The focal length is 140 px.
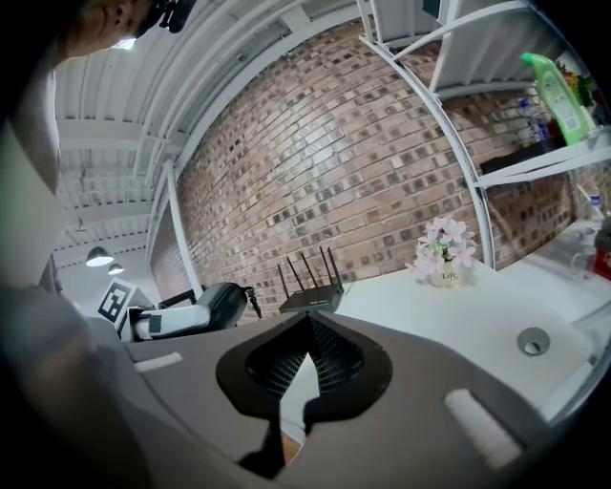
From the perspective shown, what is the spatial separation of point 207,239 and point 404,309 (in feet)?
4.949

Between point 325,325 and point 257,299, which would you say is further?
point 257,299

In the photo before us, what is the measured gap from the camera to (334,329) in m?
0.077

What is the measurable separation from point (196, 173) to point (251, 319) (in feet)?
4.960

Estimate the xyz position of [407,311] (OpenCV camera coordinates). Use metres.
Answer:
(0.270, 0.192, 0.321)

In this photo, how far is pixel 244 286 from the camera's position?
105.5 centimetres

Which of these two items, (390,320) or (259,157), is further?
(259,157)

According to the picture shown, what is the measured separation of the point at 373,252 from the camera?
61.2 centimetres

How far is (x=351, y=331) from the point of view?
0.074 meters

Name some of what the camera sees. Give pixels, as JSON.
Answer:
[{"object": "held case", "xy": [217, 303]}]

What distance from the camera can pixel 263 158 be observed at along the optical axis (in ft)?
2.570

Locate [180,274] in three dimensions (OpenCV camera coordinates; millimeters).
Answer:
(-2014, 535, 1833)

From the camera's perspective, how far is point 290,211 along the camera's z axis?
0.764m

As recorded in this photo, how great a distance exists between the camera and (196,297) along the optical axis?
1.194 m

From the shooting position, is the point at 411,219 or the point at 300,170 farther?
the point at 300,170

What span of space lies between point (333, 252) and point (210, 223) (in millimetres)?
1107

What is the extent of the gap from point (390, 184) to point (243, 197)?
2.833 ft

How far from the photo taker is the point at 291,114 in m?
0.658
